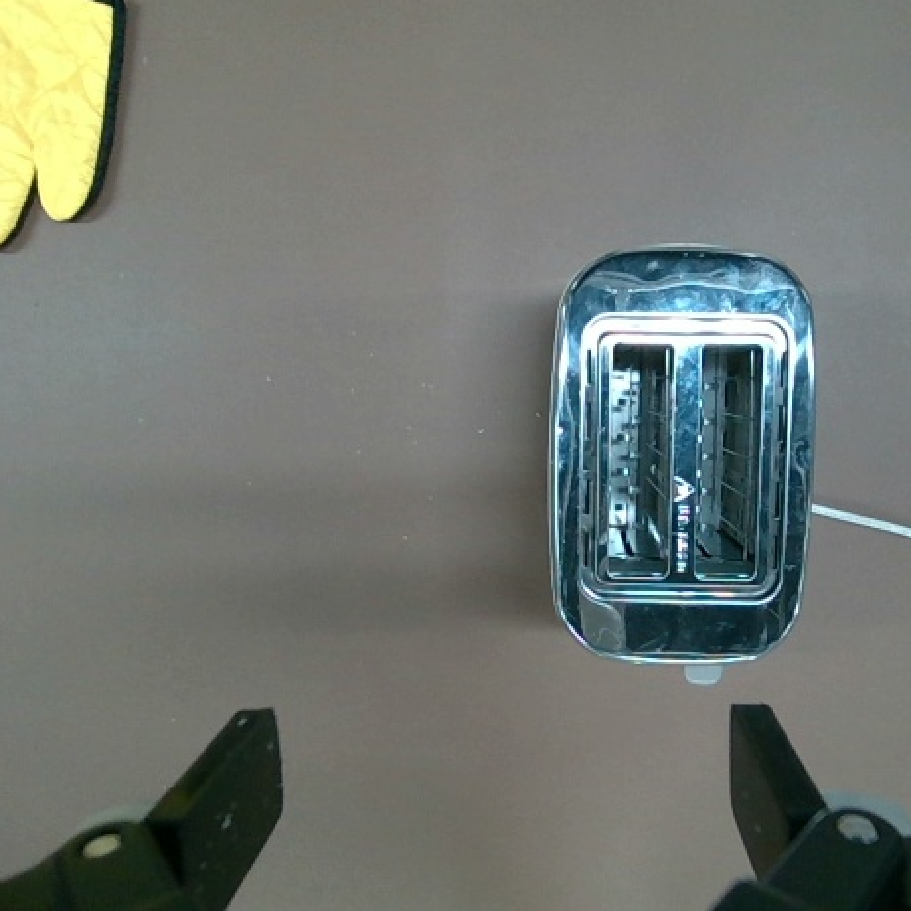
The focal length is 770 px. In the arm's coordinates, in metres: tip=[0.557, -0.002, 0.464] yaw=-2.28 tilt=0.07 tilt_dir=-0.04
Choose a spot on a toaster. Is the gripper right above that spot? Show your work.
Toaster: pixel (684, 483)
Going straight down, the gripper lands at: (554, 510)
Gap right in the image ~ 0.077 m
Gap up in the image ~ 0.016 m
Image right, in the arm's axes = (cos(yaw), sin(yaw)) = (cos(-2.28), sin(-2.28)) = (-0.651, -0.759)
Image up, in the arm's axes = (-sin(yaw), cos(yaw)) = (0.759, -0.651)
Move = gap right * image right + gap up * image up = 0.077 * (-0.651, -0.759) + 0.016 * (0.759, -0.651) = (-0.038, -0.069) m
Target = tip + move = (0.557, -0.002) + (-0.038, -0.069) = (0.519, -0.071) m
Length of the move = sqrt((-0.038)**2 + (-0.069)**2) = 0.079 m
Lined up (within 0.02 m)? 0.079 >= 0.02, so no
